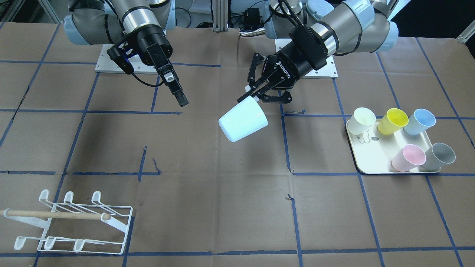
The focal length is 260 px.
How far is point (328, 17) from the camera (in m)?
0.528
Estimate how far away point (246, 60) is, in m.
1.108
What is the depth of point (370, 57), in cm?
116.0
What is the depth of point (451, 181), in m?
0.879
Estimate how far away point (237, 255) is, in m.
0.734
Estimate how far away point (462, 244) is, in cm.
77.5
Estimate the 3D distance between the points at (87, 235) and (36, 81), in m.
0.662
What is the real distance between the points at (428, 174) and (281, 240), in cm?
56.9
